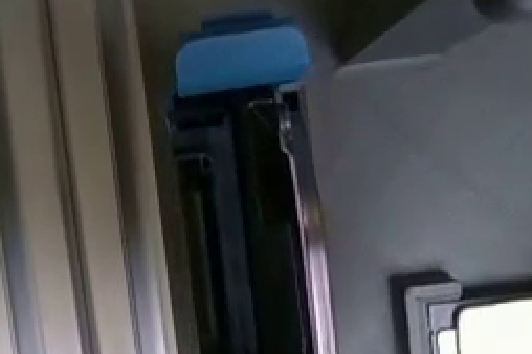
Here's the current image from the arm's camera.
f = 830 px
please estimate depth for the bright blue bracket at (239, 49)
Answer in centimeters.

10.5 cm

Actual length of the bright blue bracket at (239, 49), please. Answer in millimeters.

17 mm

